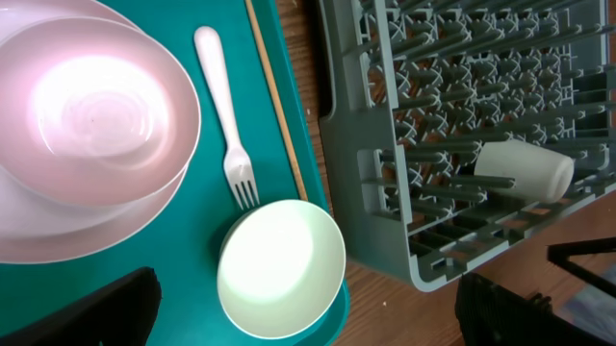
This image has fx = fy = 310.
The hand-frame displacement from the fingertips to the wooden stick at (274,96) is 33 mm to the left, 7 mm up and 231 mm forward.
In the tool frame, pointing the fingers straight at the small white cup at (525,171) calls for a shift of 249 mm to the right and 83 mm down.
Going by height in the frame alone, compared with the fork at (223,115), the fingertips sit lower.
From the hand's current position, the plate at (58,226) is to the left.
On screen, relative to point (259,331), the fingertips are higher.
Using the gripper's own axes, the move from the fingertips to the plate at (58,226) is 185 mm to the left, 63 mm down and 117 mm forward.
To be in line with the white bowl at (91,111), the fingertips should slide 164 mm to the left.
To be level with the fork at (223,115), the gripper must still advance 197 mm.
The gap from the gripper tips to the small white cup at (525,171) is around 365 mm.
